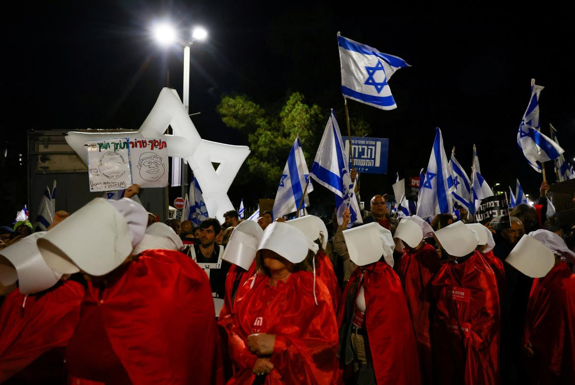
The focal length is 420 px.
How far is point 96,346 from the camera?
2316 millimetres

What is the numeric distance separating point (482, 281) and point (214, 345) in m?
2.97

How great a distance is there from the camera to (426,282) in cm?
515

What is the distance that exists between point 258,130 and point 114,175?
54.6ft

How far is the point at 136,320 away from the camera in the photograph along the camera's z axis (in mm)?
2334

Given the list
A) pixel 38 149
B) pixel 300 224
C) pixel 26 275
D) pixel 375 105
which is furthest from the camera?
pixel 38 149

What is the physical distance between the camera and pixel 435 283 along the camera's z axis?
4785 mm

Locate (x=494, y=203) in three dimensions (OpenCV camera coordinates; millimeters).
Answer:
(3459, 189, 7051)

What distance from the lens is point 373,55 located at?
7.39 m

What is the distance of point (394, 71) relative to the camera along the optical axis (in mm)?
7531

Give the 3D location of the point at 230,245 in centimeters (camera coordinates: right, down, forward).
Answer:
(-56, 52, 412)

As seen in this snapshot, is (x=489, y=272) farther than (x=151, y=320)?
Yes

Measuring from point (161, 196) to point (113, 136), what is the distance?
4615mm

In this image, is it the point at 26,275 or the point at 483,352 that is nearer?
the point at 26,275

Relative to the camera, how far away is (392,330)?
3.99m

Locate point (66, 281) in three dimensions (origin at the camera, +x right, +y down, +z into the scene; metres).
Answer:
(-1.81, 0.73, 3.45)

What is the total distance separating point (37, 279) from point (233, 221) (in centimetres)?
476

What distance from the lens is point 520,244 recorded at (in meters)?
4.28

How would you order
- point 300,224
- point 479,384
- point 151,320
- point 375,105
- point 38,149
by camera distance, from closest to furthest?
1. point 151,320
2. point 479,384
3. point 300,224
4. point 375,105
5. point 38,149

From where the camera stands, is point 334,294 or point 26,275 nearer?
point 26,275

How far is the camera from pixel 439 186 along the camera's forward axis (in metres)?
9.01

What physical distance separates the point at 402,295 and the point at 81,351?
9.47 ft

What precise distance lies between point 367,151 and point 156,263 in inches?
341
